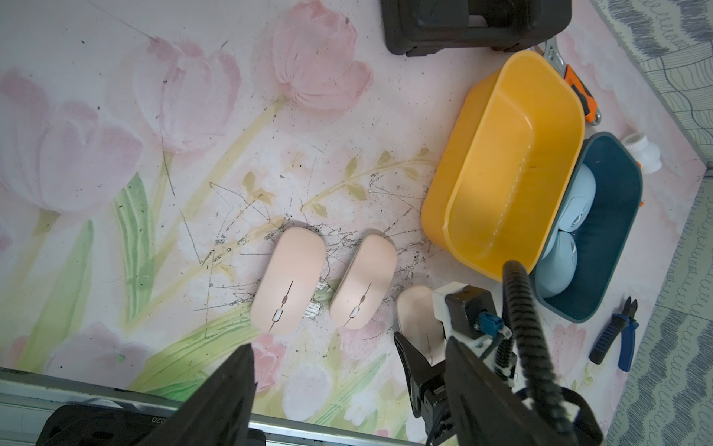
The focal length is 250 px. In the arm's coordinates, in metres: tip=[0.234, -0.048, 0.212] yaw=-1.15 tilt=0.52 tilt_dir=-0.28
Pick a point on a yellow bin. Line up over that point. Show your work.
Yellow bin: at (491, 205)
Going straight down, the gripper lands at: (292, 256)
Offset right in the picture: about 0.290 m
Offset up in the picture: about 0.046 m
Picture right, in the arm's axes = (cos(yaw), sin(yaw)) = (cos(-1.15), sin(-1.15)) = (0.408, -0.913)
Picture up, in the arm's axes = (-sin(yaw), cos(yaw)) = (0.913, 0.408)
Move = offset right * picture right + offset up * picture up = 0.290 * (0.408, -0.913) + 0.046 * (0.913, 0.408) = (0.160, -0.246) m
New position = tip + move = (0.234, -0.048) + (0.160, -0.246) = (0.394, -0.294) m
Length of the move = sqrt(0.160^2 + (-0.246)^2) = 0.293 m
Lined up already (within 0.02 m)? 0.293 >= 0.02, so no
